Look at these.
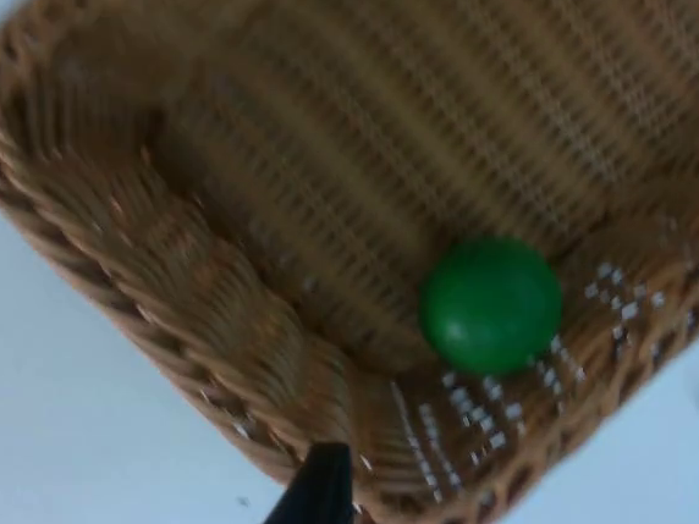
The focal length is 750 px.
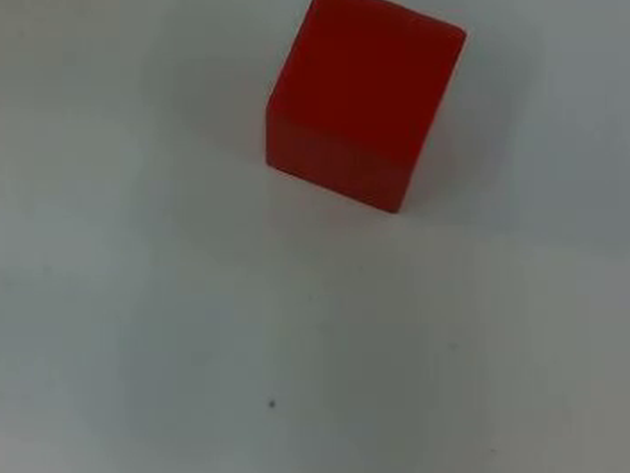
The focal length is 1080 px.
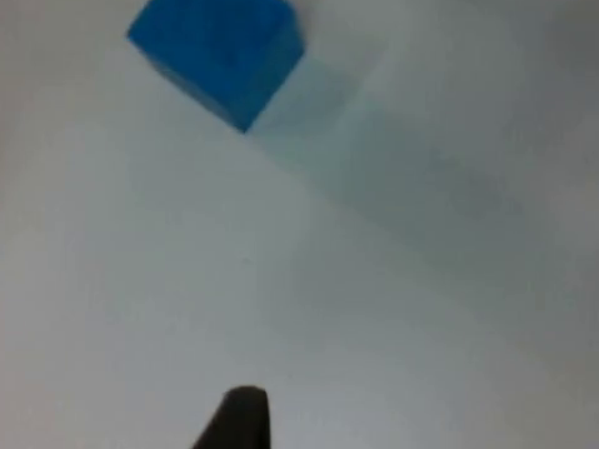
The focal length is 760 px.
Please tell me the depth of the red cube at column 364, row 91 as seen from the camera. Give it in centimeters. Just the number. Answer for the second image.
33
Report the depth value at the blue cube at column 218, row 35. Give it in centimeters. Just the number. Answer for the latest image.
30
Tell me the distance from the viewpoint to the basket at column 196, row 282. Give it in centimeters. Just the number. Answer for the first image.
23
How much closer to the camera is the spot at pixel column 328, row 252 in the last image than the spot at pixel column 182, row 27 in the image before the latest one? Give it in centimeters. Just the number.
6
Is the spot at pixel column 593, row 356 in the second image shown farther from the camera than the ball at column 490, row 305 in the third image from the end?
Yep.
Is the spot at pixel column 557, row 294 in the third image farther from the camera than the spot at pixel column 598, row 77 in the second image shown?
Nope.
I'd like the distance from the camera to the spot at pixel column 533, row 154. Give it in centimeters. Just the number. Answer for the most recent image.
33
